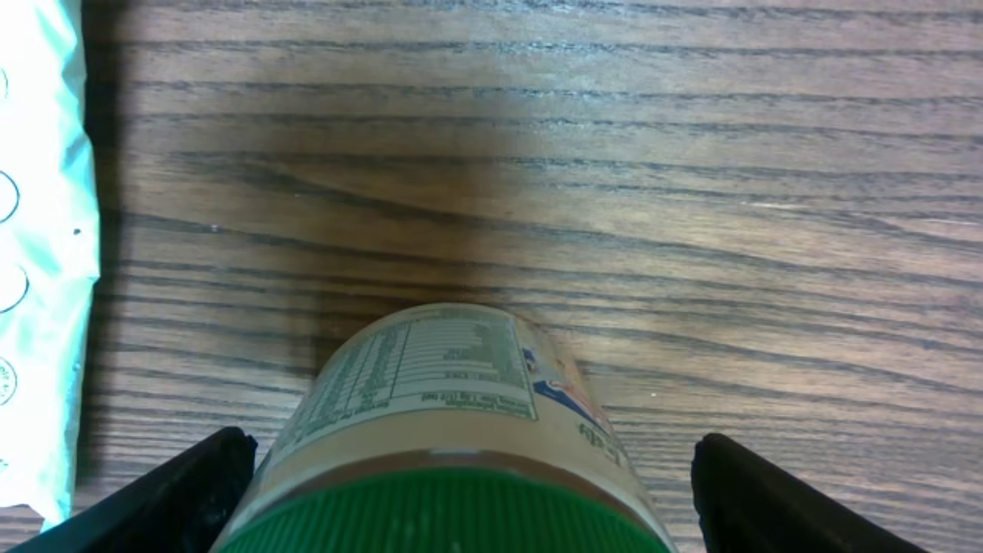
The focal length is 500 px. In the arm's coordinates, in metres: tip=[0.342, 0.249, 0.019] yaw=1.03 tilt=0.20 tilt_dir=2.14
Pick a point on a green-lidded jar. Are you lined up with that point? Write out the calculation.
Green-lidded jar: pixel (446, 452)
Spot straight below the gripper: (477, 394)
Error right in the picture ≈ -0.007 m
Error up in the picture ≈ 0.021 m (as if seen from straight overhead; perspective puts the point's pixel below the landing spot)
Picture right, in the arm's axes = (cos(yaw), sin(yaw)) = (cos(1.03), sin(1.03)) = (0.515, 0.857)
Picture up, in the arm's axes = (-sin(yaw), cos(yaw)) = (-0.857, 0.515)
Move = error right × picture right + error up × picture up = -0.007 × (0.515, 0.857) + 0.021 × (-0.857, 0.515) = (-0.022, 0.005) m
Goal = tip + move = (0.342, 0.249) + (-0.022, 0.005) = (0.320, 0.254) m
Length of the move = √((-0.022)² + 0.005²) = 0.023 m
Lined up (within 0.02 m)? 0.023 ≥ 0.02, so no
